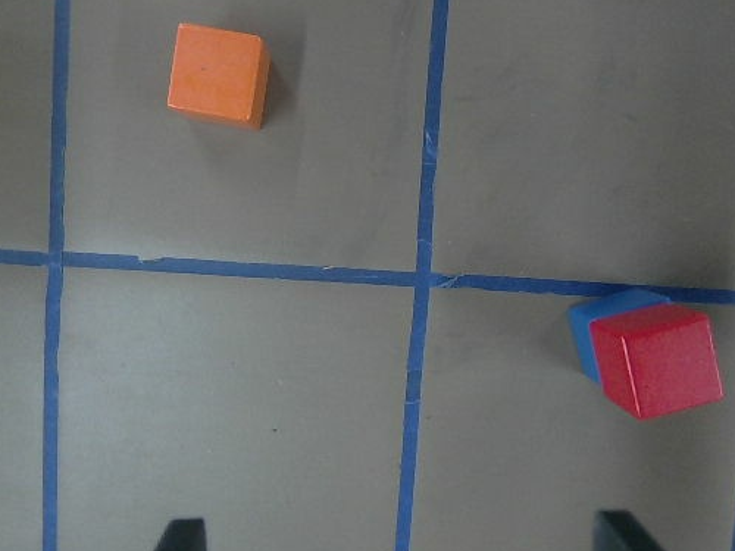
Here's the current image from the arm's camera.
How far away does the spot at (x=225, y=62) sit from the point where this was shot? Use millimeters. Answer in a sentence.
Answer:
The range from the camera to the spot at (x=225, y=62) is 394 mm.
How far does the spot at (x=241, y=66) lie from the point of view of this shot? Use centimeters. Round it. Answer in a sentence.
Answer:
Along the camera's viewing axis, the spot at (x=241, y=66) is 39 cm out.
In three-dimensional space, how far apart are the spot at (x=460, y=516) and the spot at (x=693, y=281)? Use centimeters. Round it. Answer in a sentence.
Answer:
Going straight from the spot at (x=460, y=516) to the spot at (x=693, y=281) covers 22 cm.
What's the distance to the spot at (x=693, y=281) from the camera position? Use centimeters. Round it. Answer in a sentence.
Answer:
Seen from the camera, the spot at (x=693, y=281) lies at a depth of 46 cm.
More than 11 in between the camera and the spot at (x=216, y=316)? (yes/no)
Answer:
Yes.
